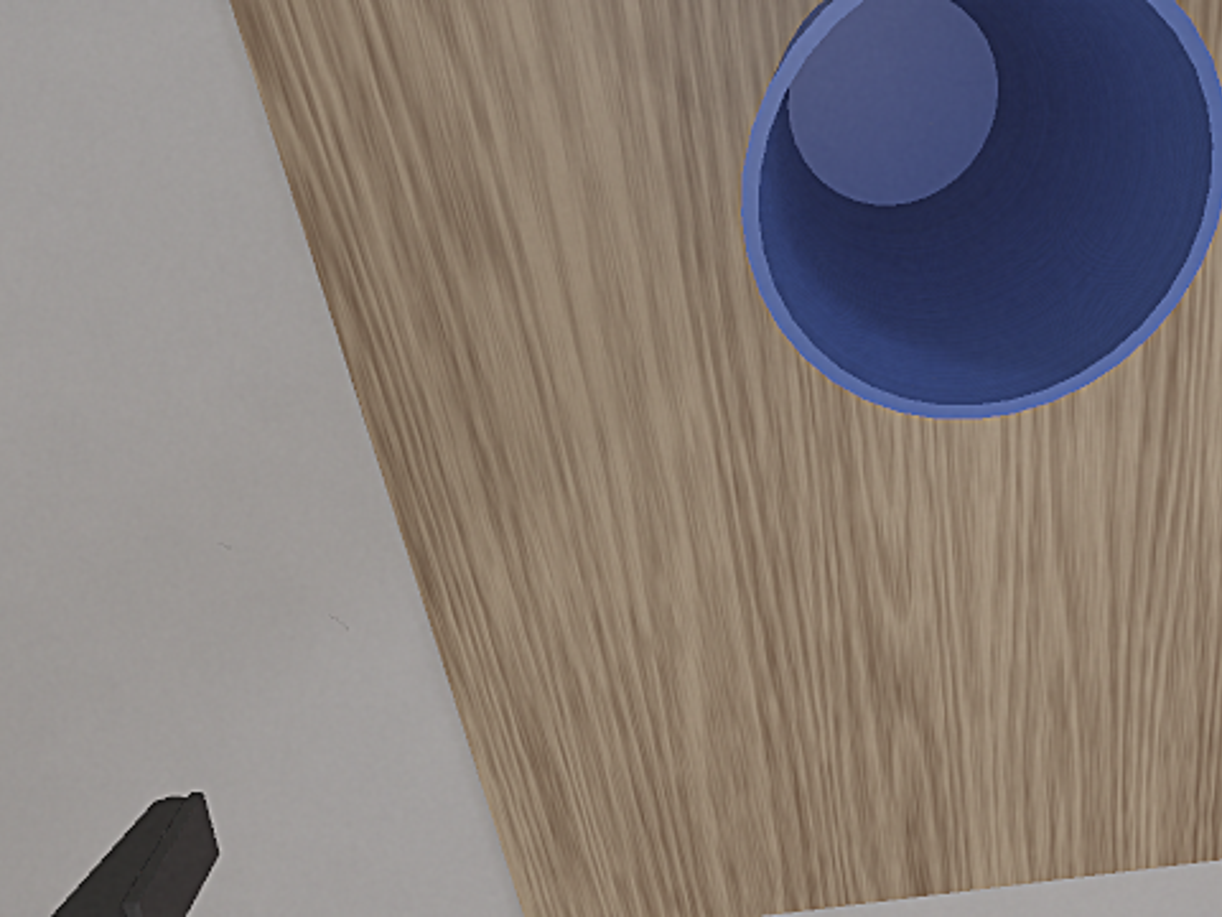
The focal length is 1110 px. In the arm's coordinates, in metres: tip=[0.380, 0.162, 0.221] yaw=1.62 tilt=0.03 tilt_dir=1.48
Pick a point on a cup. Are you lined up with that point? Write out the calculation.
Cup: at (983, 194)
Where the gripper would land: (706, 242)
Offset right in the picture ≈ 0.070 m
Offset up in the picture ≈ 0.020 m
Picture right, in the arm's axes = (cos(yaw), sin(yaw)) = (cos(1.62), sin(1.62)) = (-0.049, 0.999)
Picture up, in the arm's axes = (-sin(yaw), cos(yaw)) = (-0.999, -0.049)
Move = offset right * picture right + offset up * picture up = 0.070 * (-0.049, 0.999) + 0.020 * (-0.999, -0.049) = (-0.023, 0.069) m
Target = tip + move = (0.380, 0.162) + (-0.023, 0.069) = (0.357, 0.231) m
Length of the move = sqrt((-0.023)^2 + 0.069^2) = 0.073 m
Lined up (within 0.02 m)? 0.073 >= 0.02, so no
